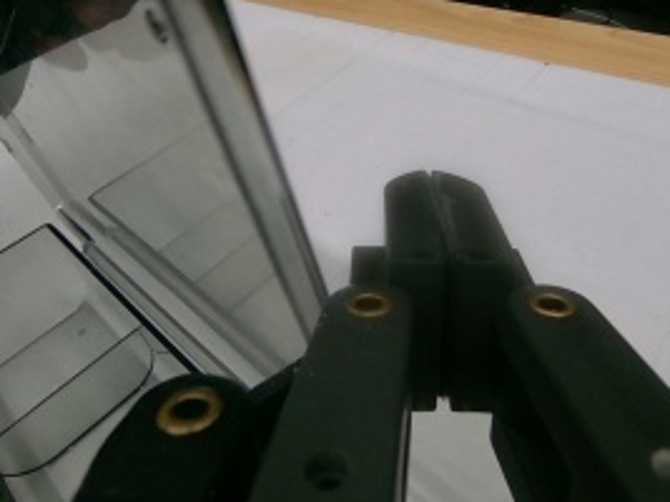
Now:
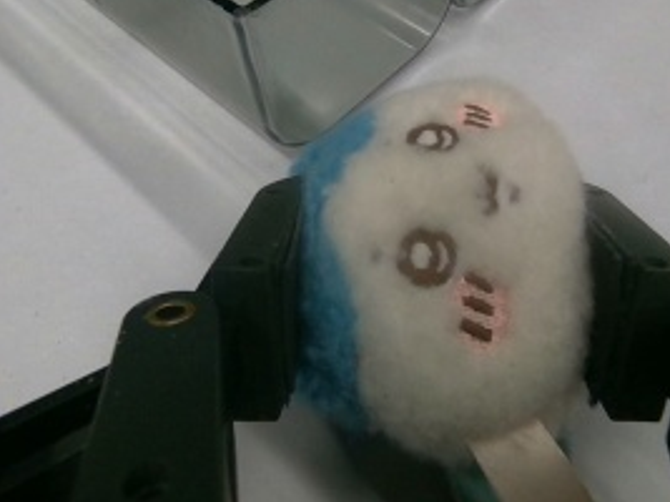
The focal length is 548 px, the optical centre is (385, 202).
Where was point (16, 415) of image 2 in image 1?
on the gripper
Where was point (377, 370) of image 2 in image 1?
out of view
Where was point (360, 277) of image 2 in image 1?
out of view
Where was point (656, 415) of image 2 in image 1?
on the gripper
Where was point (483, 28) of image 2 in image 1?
out of view
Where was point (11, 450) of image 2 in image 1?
on the gripper
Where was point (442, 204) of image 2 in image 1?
out of view
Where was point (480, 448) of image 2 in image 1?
out of view
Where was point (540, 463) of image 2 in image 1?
out of view
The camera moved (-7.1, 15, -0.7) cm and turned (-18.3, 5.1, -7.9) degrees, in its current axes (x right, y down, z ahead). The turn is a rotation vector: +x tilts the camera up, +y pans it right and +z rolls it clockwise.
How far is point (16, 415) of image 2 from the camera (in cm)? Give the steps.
Match in image 1: it moves with the camera, so can't triangulate
Depth by eye ≈ 5.9 cm
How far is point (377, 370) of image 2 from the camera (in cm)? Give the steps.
Match in image 1: out of view, so can't triangulate
Depth by eye ≈ 7.1 cm
